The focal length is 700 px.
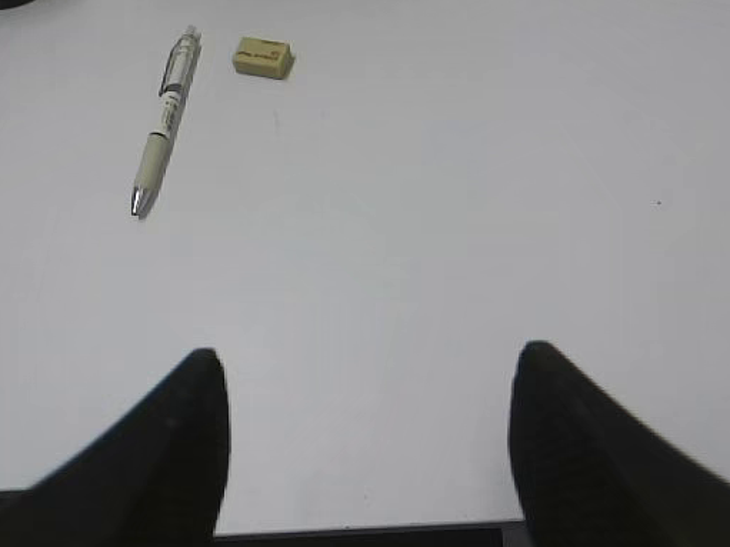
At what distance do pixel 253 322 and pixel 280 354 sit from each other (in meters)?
0.023

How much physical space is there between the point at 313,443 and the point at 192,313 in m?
0.094

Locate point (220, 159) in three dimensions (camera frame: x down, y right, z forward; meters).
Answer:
(-0.066, -0.083, 0.406)

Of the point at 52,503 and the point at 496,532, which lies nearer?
the point at 52,503

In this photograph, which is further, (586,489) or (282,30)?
(282,30)

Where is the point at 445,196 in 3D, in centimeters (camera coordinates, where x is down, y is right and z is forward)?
(-4.2, 4.4, 38.0)

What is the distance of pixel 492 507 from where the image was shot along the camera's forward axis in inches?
11.94

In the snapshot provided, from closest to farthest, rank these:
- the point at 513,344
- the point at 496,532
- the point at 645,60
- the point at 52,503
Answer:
1. the point at 52,503
2. the point at 496,532
3. the point at 513,344
4. the point at 645,60

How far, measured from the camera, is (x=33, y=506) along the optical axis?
0.076 m

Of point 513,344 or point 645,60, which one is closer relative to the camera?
point 513,344

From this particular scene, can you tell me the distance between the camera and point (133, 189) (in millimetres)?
401

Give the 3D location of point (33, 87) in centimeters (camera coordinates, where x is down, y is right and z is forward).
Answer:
(-11.7, -20.8, 44.5)

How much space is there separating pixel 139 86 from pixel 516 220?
0.813 feet

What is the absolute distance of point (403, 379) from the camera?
333 mm

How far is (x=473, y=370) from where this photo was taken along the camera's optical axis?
0.332 m

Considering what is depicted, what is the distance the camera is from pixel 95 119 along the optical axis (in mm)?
428

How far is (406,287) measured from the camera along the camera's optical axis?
0.355 meters

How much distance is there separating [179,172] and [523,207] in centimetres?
19.5

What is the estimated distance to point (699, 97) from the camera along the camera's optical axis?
1.299ft

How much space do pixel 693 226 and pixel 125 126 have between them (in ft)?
1.068

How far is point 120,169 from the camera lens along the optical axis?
40.8cm

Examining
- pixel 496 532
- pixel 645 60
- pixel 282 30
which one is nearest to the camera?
pixel 496 532

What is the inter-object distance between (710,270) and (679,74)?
130 millimetres
